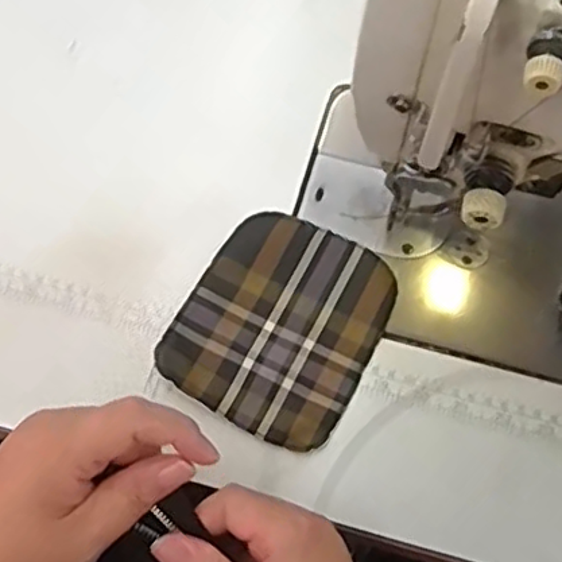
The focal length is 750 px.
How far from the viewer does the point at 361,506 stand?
0.42m

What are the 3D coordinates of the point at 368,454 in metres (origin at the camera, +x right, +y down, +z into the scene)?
(0.052, 0.103, 0.434)

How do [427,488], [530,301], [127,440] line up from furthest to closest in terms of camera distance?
[530,301] → [427,488] → [127,440]

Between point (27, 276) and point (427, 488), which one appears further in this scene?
point (27, 276)

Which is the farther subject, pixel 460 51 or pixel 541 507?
pixel 541 507

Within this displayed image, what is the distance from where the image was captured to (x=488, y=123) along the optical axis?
35.1cm

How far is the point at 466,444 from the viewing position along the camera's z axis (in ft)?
1.45

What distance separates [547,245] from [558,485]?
15.3 centimetres

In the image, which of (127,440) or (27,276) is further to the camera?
(27,276)

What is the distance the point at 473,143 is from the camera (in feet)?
1.19

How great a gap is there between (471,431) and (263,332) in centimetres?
13.9

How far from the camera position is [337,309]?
0.47 metres

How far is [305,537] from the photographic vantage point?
349mm

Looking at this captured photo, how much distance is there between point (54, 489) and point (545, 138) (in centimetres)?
26.5

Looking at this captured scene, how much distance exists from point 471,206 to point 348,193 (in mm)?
156

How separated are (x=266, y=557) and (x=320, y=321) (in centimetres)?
16.8

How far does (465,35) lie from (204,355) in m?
0.25

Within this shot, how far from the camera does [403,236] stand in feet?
1.62

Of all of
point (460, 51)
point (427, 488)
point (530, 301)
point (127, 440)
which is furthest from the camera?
point (530, 301)

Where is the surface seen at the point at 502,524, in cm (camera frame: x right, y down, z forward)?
(12.9, 14.3, 43.0)

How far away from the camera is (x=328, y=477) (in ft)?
1.39

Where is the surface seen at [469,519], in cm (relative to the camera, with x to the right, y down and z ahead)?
(11.0, 14.0, 43.0)

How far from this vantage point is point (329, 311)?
1.548 feet
